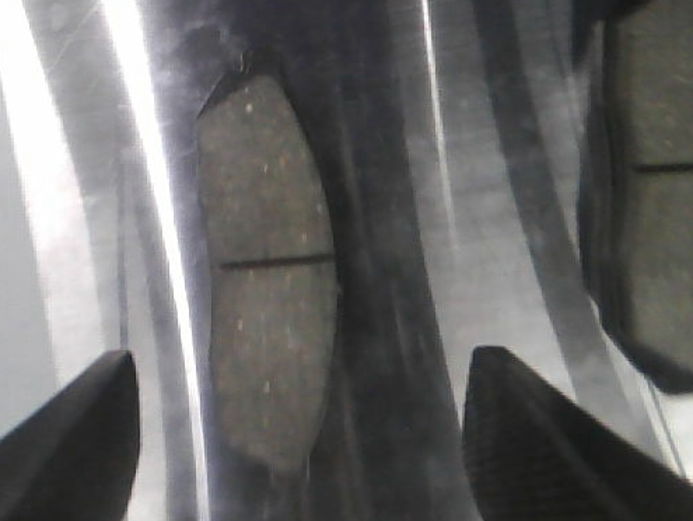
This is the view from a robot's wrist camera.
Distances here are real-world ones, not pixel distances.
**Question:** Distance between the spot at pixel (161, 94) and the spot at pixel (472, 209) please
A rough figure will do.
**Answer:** about 0.09m

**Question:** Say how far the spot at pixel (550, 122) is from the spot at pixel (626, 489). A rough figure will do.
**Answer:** about 0.13m

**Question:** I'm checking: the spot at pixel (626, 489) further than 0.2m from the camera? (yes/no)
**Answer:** no

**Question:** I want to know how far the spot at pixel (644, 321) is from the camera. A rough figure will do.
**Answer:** about 0.19m

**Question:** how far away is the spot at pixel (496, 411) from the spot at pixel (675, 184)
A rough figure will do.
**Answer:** about 0.11m

